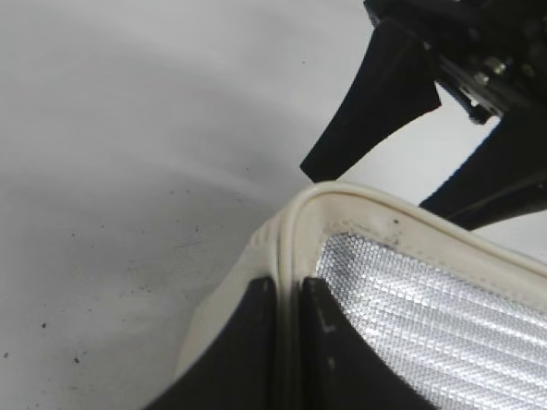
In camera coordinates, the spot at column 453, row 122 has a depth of 34 cm.
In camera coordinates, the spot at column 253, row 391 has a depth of 7 cm.
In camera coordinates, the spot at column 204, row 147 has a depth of 28 cm.
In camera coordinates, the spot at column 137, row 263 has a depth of 25 cm.
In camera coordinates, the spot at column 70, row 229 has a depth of 24 cm.
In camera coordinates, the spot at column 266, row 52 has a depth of 32 cm.
